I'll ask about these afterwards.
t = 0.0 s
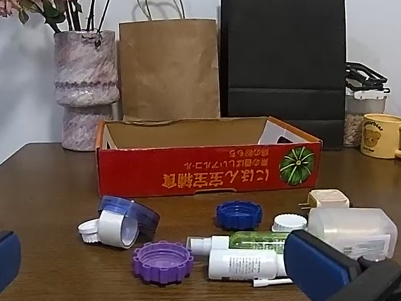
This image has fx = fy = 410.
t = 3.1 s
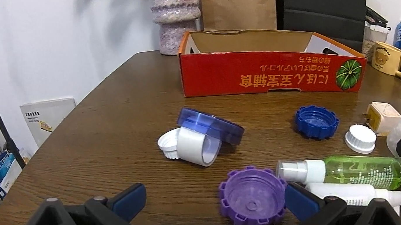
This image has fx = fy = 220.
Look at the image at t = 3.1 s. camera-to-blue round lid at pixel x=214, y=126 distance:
7 inches
